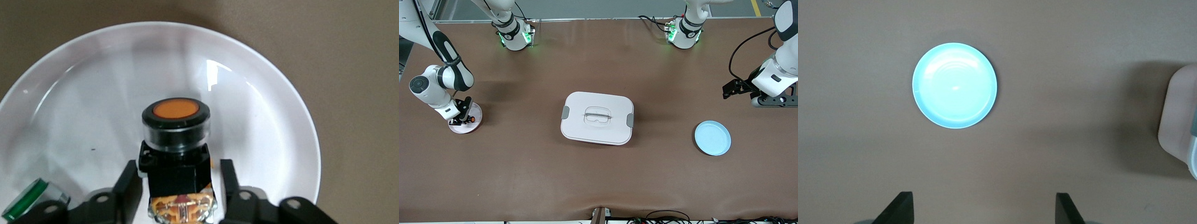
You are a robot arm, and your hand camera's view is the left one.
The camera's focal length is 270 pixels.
how far is the pale round plate located at [78, 108] off the gripper centerline, left or right? I need it in mm. Tell me briefly.
For the pale round plate located at [78, 108]: 54 mm left.
from the fingertips, is the orange switch located at [178, 146] under 60 mm away
Answer yes or no.
Yes
How big a vertical shift, in the gripper's own frame, aims the gripper at the pale round plate located at [78, 108]? I need it in mm. Tell me briefly.
43 mm up in the wrist view.
